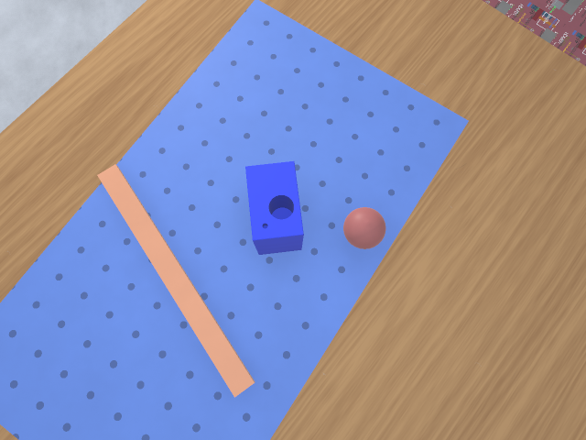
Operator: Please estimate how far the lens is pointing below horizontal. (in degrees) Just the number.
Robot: 76
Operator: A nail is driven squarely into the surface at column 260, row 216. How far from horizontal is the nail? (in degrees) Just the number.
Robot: 90
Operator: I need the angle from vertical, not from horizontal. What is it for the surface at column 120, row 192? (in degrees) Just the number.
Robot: 90
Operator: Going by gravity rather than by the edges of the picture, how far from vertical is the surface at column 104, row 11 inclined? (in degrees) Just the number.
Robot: 0
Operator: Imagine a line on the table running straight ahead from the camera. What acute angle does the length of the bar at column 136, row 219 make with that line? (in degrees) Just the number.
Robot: 36
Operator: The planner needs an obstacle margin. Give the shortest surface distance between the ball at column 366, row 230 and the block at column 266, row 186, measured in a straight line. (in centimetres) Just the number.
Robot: 4.4
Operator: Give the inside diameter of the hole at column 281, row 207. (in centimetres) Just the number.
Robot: 2.3
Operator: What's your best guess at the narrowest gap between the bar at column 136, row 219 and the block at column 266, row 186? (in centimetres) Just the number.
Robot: 7.3
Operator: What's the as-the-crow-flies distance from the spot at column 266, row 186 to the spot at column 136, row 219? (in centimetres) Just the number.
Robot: 15.8
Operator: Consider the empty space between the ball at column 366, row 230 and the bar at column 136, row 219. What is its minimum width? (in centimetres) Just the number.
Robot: 15.5
